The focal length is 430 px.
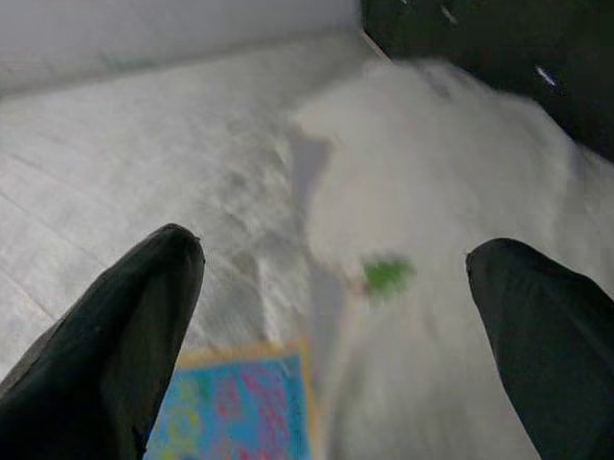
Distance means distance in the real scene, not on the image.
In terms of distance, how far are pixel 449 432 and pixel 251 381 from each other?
216 mm

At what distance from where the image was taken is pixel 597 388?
0.064 m

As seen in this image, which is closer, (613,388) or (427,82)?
(613,388)

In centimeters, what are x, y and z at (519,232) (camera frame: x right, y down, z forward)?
(16.9, 0.2, 34.1)

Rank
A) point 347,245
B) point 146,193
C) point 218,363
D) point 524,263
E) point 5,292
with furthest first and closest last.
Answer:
point 146,193
point 5,292
point 218,363
point 347,245
point 524,263

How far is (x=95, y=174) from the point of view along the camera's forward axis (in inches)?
34.32

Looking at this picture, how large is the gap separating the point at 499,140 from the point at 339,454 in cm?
32.3

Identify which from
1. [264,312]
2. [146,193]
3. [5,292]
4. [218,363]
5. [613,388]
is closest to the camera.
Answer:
[613,388]

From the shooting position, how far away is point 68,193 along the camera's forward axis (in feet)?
2.696

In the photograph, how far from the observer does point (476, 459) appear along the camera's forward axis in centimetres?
30.9

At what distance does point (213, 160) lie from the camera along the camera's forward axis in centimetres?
84.0

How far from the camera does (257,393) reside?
17.35 inches

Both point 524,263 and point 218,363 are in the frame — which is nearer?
point 524,263

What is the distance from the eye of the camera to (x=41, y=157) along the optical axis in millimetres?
980

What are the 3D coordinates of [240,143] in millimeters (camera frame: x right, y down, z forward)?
(-138, -178, 878)

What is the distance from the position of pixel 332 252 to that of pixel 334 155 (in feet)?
0.450

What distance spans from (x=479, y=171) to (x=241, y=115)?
0.701 meters

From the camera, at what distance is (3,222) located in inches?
30.68

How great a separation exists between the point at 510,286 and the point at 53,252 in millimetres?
746

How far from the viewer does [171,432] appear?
42.0 cm

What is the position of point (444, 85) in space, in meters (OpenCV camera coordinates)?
(0.172, -0.181, 0.535)

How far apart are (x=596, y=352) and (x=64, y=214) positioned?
0.853 metres

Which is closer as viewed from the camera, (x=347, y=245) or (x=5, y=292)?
(x=347, y=245)
